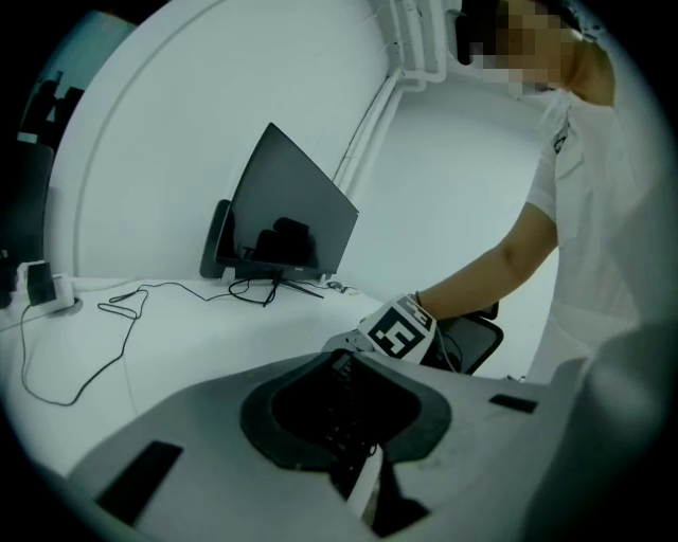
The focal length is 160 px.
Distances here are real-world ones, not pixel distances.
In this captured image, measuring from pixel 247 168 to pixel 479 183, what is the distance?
1.504 metres

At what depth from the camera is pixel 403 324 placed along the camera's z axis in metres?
0.162

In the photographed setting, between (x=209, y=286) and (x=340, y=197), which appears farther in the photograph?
(x=340, y=197)

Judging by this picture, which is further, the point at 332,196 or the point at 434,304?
the point at 332,196

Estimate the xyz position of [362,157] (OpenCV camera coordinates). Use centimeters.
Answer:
(16.8, -91.0, 109.5)

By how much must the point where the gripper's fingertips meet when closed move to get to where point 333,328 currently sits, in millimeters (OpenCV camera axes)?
(-35, 132, 387)

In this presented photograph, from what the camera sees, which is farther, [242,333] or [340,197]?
[340,197]

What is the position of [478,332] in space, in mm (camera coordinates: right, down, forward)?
(818, 368, 744)

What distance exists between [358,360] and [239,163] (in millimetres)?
669

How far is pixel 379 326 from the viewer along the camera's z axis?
0.574 ft

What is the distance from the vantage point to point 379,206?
1214 mm

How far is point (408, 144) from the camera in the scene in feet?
3.699

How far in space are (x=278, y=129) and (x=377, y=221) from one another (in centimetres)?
102.1

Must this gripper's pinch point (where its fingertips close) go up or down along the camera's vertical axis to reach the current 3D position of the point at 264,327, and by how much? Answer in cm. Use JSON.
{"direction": "down", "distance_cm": 8.4}

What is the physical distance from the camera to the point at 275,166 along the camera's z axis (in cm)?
35.3

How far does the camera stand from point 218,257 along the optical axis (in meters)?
0.325

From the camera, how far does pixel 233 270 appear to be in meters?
0.466

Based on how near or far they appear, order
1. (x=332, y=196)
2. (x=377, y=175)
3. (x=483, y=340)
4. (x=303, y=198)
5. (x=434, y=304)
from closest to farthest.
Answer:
(x=434, y=304), (x=303, y=198), (x=332, y=196), (x=483, y=340), (x=377, y=175)

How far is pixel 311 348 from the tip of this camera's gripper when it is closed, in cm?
29.1

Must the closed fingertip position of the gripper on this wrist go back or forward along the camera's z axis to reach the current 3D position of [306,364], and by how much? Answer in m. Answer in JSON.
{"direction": "back", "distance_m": 0.024}

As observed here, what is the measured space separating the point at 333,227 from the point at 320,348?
50.5 cm

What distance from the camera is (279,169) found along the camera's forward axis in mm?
366

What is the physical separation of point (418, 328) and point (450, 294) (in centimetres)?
11.5

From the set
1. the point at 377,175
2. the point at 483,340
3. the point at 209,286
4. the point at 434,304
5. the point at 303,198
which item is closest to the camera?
the point at 434,304

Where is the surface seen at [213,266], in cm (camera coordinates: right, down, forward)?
(-38.4, -1.6, 40.1)

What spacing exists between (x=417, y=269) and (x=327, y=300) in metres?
0.740

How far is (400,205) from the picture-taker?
3.779ft
